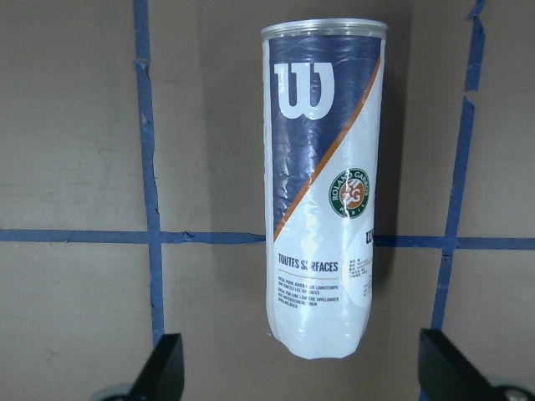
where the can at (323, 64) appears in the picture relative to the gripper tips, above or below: above
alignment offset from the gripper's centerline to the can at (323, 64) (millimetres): 18 to the right, 128 up
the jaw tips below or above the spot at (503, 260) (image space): below
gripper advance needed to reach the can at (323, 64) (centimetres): 6
